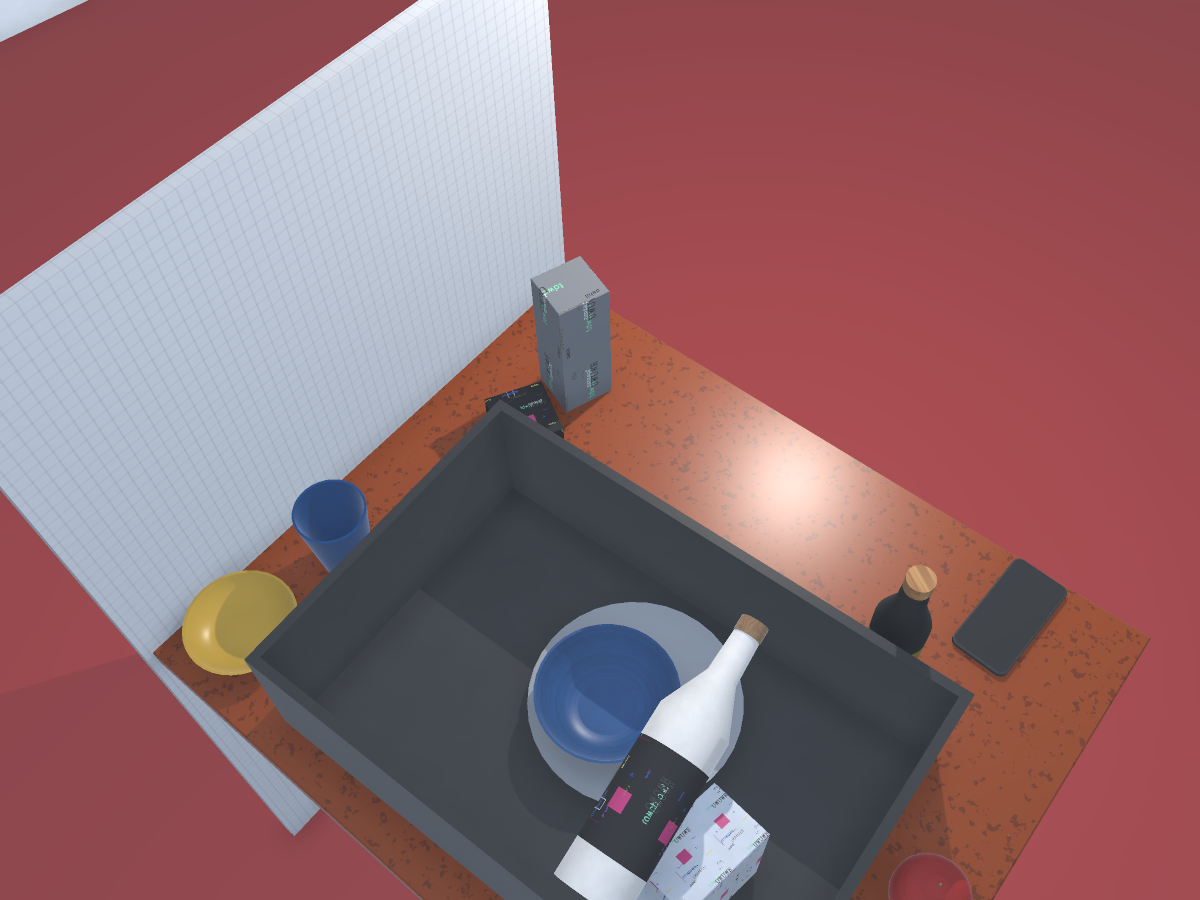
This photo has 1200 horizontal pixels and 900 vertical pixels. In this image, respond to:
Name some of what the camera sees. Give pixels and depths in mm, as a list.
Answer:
- phone (1009, 617): 1357 mm
- box (708, 852): 1125 mm

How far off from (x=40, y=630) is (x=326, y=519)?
3.567ft

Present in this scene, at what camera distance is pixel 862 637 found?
1174 millimetres

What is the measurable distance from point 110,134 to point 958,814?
2625mm

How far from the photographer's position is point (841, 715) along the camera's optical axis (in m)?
1.301

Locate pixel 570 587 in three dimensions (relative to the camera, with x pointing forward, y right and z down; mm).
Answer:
(1396, -35, 164)

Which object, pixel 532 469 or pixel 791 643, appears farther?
pixel 532 469

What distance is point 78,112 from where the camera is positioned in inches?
117.89

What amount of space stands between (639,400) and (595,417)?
0.064 m

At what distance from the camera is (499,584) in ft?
4.594

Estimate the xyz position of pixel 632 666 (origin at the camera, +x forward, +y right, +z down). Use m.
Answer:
(1.321, 0.037, 0.244)

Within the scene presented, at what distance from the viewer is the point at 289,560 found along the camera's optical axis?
1.428m

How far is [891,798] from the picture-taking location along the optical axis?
1248 millimetres

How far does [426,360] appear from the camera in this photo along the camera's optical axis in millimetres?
1501

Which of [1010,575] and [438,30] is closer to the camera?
[438,30]

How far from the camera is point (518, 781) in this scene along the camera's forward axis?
1.267 m

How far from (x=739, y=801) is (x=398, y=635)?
431mm

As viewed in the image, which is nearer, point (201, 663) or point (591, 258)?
point (201, 663)
